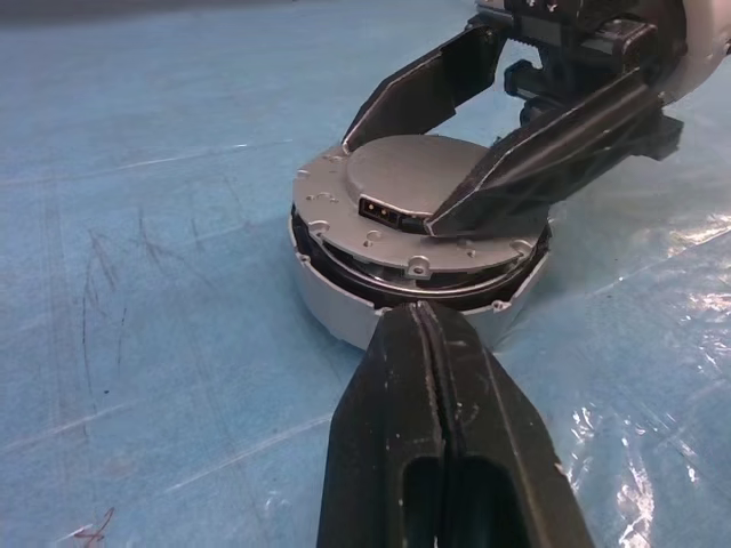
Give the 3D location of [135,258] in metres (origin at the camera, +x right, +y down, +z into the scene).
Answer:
(-0.098, -0.007, 0.188)

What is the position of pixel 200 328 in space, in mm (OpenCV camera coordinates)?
(-61, 20, 164)

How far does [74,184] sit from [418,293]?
0.635ft

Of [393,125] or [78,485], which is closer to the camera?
[78,485]

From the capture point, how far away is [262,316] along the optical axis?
169 millimetres

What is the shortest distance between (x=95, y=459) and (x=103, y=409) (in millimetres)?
16

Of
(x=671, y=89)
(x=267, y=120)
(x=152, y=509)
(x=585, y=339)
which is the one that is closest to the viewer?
(x=152, y=509)

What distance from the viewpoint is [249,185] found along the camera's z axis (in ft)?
0.754

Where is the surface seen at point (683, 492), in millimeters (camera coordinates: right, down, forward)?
(90, 62, 126)

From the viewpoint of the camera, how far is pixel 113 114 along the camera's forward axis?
275 millimetres

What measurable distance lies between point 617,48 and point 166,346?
0.557 ft

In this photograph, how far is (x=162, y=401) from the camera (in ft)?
0.468

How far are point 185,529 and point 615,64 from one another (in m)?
0.175

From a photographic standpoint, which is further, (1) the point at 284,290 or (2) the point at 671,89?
(1) the point at 284,290

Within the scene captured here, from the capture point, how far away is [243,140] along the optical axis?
0.259 metres

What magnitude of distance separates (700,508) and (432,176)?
0.123 m

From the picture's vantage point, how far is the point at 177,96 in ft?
0.965

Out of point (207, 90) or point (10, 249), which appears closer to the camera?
point (10, 249)

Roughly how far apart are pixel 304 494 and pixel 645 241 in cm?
18.2

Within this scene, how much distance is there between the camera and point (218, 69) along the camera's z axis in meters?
0.326

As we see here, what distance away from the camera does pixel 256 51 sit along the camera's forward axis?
35.2 cm

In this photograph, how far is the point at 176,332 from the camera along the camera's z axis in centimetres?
16.2

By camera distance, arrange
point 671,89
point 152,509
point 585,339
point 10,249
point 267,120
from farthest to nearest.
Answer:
point 267,120 → point 10,249 → point 585,339 → point 671,89 → point 152,509
